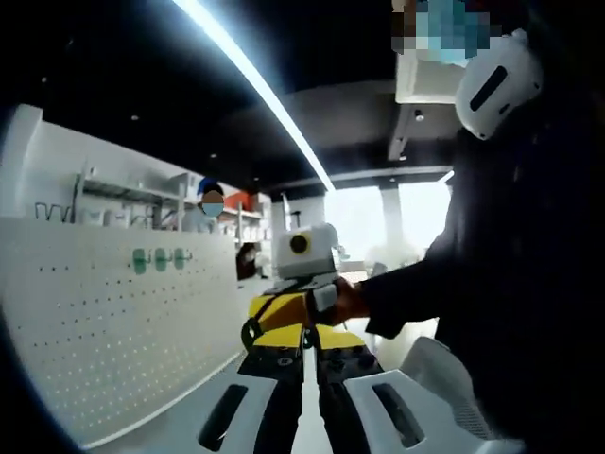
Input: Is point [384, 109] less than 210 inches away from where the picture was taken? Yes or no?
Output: Yes
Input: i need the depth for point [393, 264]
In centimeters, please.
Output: Approximately 516.2 centimeters
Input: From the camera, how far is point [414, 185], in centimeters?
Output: Approximately 515.0 centimeters
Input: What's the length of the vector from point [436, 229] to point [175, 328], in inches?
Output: Approximately 240.3 inches
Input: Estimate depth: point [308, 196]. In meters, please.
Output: Approximately 5.725 meters
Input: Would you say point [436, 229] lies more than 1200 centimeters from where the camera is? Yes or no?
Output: No
